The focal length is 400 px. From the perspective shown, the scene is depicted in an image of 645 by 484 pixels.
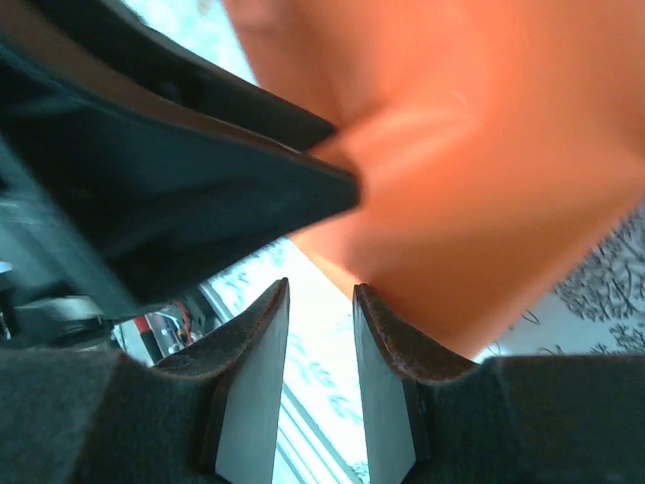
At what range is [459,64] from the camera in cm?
10.9

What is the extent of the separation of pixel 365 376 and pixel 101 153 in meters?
0.090

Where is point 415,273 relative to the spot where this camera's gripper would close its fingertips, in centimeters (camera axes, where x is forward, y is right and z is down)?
(-1.3, 3.3, -0.8)

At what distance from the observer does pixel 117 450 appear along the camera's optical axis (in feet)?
0.115

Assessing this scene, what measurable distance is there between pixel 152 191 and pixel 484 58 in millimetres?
97

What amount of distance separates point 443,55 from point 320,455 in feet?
0.824

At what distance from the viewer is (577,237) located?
0.329 ft

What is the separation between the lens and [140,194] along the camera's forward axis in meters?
0.111

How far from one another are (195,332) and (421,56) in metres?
0.328

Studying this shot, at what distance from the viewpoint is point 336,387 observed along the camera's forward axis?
22.2 cm

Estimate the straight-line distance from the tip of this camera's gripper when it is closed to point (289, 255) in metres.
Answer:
0.073

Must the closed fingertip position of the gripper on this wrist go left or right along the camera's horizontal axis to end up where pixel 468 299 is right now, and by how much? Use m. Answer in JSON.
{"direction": "right", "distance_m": 0.047}

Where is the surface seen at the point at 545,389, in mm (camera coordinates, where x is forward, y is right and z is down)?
(33, 18, 12)

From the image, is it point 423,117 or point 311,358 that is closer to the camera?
point 423,117

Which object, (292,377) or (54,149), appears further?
(292,377)

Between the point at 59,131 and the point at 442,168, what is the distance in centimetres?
10.3

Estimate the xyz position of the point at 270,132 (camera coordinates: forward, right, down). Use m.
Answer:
(0.149, -0.020, -0.040)

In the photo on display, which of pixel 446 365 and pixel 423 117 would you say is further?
pixel 423 117

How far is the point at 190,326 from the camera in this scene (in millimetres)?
377

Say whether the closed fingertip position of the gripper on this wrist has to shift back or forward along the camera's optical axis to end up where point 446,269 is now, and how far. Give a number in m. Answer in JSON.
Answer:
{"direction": "back", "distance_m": 0.021}

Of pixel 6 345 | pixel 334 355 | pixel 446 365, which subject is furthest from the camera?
pixel 6 345

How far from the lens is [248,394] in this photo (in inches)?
2.88

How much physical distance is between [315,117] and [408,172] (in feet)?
0.152

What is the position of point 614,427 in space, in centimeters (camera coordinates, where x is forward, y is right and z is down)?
(3.1, 2.3, 1.5)

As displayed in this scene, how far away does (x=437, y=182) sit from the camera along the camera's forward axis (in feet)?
0.399

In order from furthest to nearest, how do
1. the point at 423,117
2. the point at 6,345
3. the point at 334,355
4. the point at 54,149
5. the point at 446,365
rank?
1. the point at 6,345
2. the point at 334,355
3. the point at 423,117
4. the point at 54,149
5. the point at 446,365

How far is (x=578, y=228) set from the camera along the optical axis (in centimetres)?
9.9
